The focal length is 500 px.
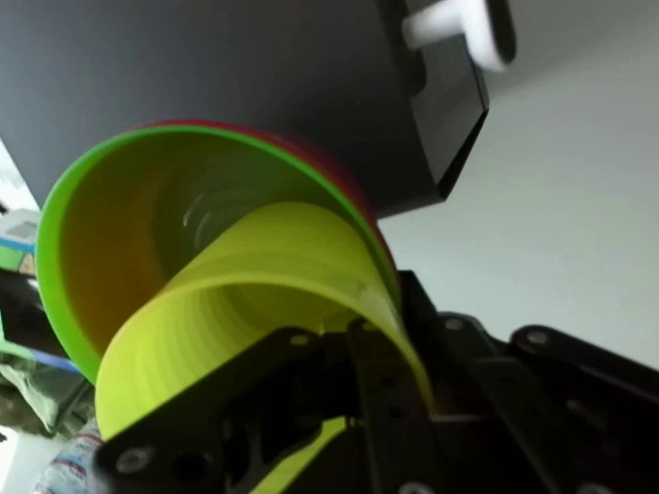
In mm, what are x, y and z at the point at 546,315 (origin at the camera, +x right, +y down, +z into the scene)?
(181, 58, 436)

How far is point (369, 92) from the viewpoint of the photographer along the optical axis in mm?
200

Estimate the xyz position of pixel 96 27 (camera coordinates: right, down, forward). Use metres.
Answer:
(-0.103, -0.097, 0.217)

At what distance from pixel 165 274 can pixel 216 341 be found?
0.053 m

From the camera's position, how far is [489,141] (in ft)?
1.289

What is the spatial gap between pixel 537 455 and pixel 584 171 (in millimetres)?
355

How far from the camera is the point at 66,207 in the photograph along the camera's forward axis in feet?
0.539

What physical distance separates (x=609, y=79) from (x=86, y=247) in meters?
0.351

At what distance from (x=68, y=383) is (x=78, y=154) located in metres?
0.382

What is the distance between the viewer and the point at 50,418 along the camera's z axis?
516 mm

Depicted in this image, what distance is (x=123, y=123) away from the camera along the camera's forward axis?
0.767 ft

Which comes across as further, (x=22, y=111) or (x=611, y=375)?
(x=22, y=111)

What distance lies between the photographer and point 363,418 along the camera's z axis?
0.088m

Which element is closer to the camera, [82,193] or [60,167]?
[82,193]

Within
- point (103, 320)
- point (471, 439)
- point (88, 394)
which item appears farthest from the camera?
point (88, 394)

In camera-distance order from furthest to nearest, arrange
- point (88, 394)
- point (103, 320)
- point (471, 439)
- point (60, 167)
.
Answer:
1. point (88, 394)
2. point (60, 167)
3. point (103, 320)
4. point (471, 439)

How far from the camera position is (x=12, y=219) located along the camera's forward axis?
0.478m

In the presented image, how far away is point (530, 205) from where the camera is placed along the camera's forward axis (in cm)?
40.5

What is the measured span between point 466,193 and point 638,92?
0.423 ft

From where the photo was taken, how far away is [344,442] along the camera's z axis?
9.2 cm

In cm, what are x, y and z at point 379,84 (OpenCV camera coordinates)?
(1.9, -6.3, 19.8)

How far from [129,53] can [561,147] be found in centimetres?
30.6

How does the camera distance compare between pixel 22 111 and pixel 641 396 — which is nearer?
pixel 641 396
